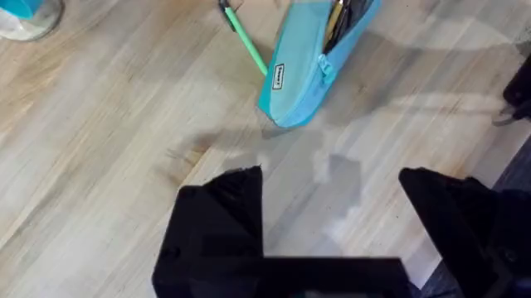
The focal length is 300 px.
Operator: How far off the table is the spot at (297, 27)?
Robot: 6.2 centimeters
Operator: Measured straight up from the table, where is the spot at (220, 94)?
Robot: 0.0 centimeters
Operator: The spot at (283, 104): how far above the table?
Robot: 5.2 centimeters
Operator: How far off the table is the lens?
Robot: 42.5 centimeters
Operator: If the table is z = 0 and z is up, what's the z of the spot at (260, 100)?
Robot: 1.7 centimeters
